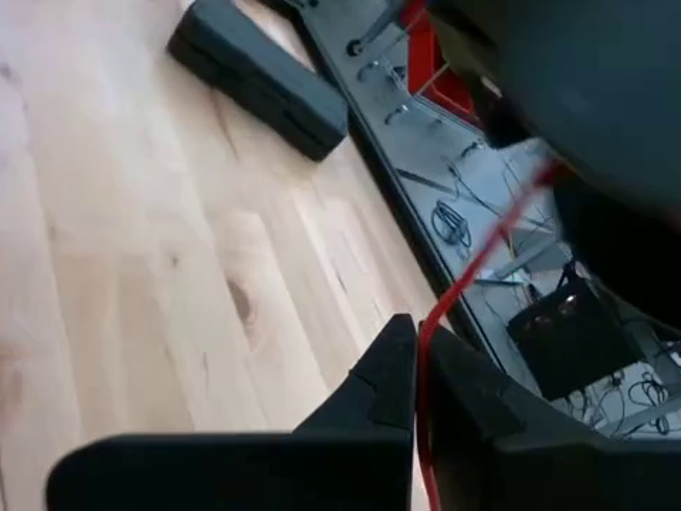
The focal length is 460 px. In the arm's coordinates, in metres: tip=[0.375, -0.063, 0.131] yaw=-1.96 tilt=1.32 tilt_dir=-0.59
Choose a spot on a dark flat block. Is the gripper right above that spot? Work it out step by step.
Dark flat block: pixel (258, 78)
Spot straight below the gripper: below the picture
Offset right in the picture ≈ -0.058 m
Offset up in the picture ≈ 0.310 m
Picture right, in the arm's axes = (cos(yaw), sin(yaw)) = (cos(-1.96), sin(-1.96)) = (-0.379, -0.925)
Picture up, in the arm's axes = (-sin(yaw), cos(yaw)) = (0.925, -0.379)
Move = offset right × picture right + offset up × picture up = -0.058 × (-0.379, -0.925) + 0.310 × (0.925, -0.379) = (0.309, -0.064) m
Goal = tip + move = (0.375, -0.063) + (0.309, -0.064) = (0.684, -0.127) m
Length of the move = √(0.309² + (-0.064)²) = 0.316 m
Lined up (within 0.02 m)? 0.316 ≥ 0.02, so no
